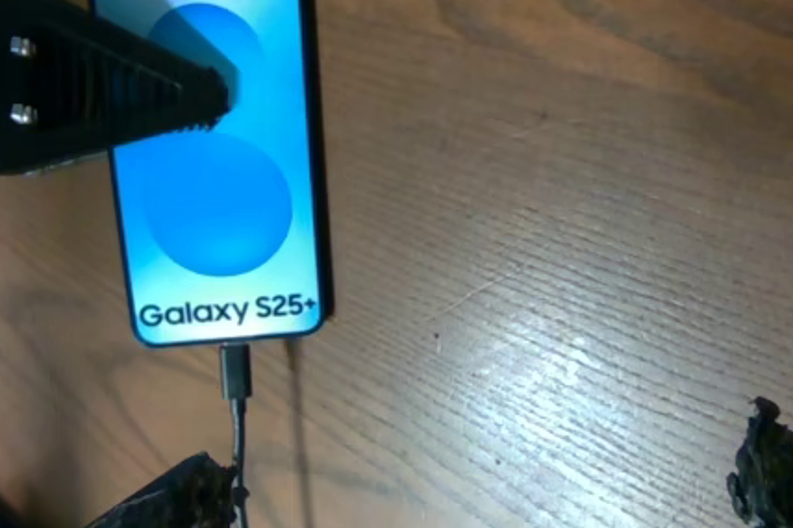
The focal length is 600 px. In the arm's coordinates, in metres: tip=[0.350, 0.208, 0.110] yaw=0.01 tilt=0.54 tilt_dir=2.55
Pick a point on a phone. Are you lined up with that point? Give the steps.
Phone: at (219, 189)
Where the gripper would land: (617, 334)
Offset right in the picture ≈ -0.152 m
Offset up in the picture ≈ 0.046 m
Picture right, in the arm's axes = (cos(yaw), sin(yaw)) = (cos(0.01), sin(0.01)) = (1.000, 0.010)
Picture up, in the arm's axes = (-sin(yaw), cos(yaw)) = (-0.010, 1.000)
Move = offset right × picture right + offset up × picture up = -0.152 × (1.000, 0.010) + 0.046 × (-0.010, 1.000) = (-0.152, 0.044) m
Target = tip + move = (0.350, 0.208) + (-0.152, 0.044) = (0.198, 0.252) m
Distance to move = √((-0.152)² + 0.044²) = 0.158 m
Lined up (within 0.02 m)? 0.158 ≥ 0.02, so no
